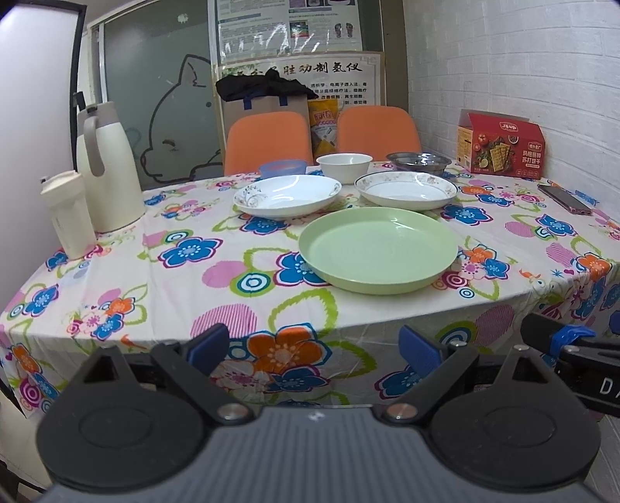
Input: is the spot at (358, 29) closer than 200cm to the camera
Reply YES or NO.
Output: YES
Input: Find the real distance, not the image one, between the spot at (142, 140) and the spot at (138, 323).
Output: 170.5cm
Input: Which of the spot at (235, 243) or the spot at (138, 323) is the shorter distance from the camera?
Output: the spot at (138, 323)
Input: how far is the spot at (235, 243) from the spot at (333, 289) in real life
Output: 16.5cm
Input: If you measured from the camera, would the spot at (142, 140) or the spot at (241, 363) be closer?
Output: the spot at (241, 363)
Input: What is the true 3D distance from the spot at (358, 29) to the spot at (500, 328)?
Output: 162.2cm
